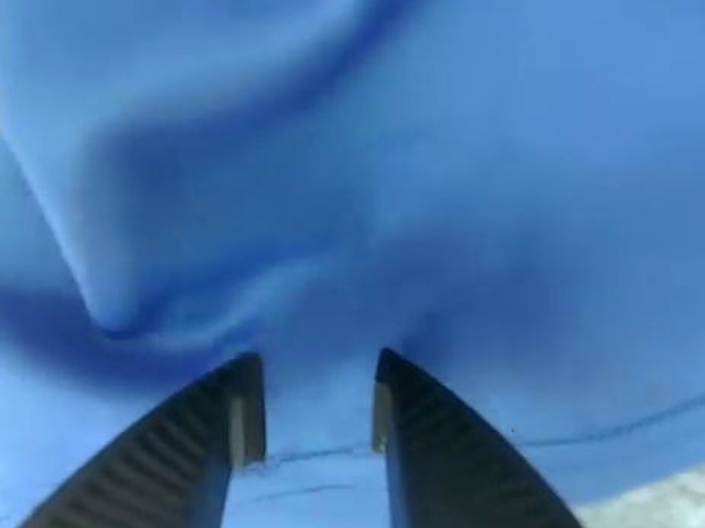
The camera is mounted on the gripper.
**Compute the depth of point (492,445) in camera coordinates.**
Close to 10.6 cm.

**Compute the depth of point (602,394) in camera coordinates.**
Close to 13.7 cm.

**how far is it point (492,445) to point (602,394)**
I'd say 4.2 cm.

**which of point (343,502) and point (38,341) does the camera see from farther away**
point (343,502)

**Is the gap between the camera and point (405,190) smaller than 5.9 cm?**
no

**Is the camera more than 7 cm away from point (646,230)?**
yes

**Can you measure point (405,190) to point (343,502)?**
Best guess: 6.5 cm.

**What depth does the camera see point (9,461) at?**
I'd estimate 12.4 cm.

